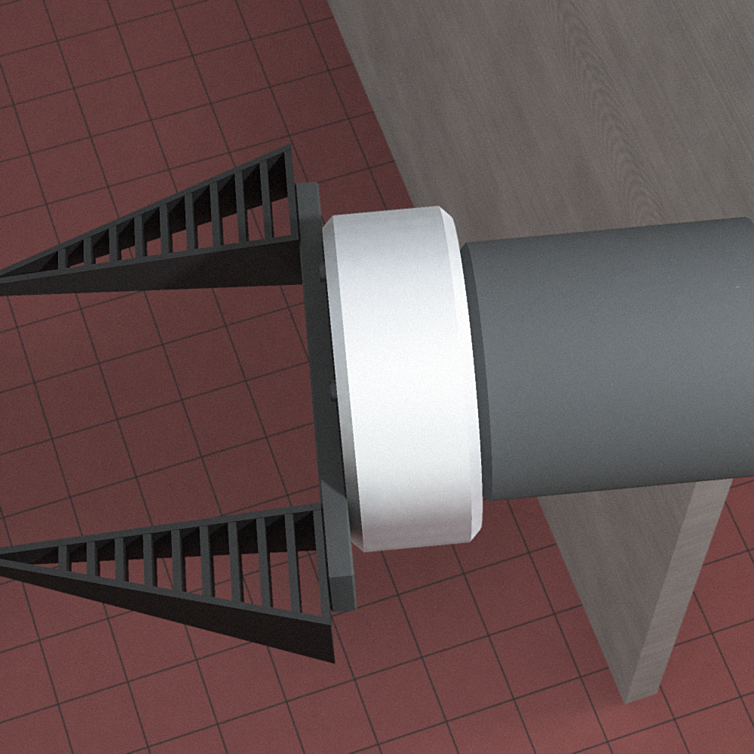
How far off is point [178, 144] from whoever took this picture? In cm, please. Answer: Close to 144.0 centimeters.
Estimate how far from the lens point [397, 540] is. In cm, please. Answer: Its depth is about 50.3 centimeters.
What's the range from the camera to point [712, 434]? In cm, please. Answer: Close to 49.4 centimeters.
